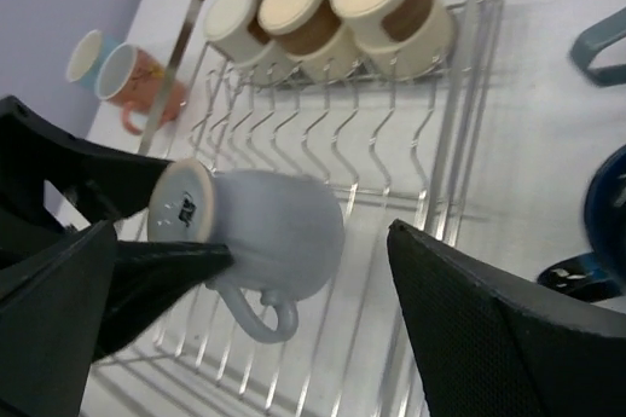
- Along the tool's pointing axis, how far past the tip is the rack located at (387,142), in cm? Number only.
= 20.2
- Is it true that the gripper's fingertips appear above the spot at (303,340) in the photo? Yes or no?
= yes
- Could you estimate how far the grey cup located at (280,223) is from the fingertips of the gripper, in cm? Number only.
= 12.3
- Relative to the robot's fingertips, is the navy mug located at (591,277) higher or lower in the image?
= lower
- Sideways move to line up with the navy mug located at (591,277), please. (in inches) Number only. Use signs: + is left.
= -6.6
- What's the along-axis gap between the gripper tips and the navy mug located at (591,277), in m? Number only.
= 0.022
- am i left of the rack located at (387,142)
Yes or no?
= yes
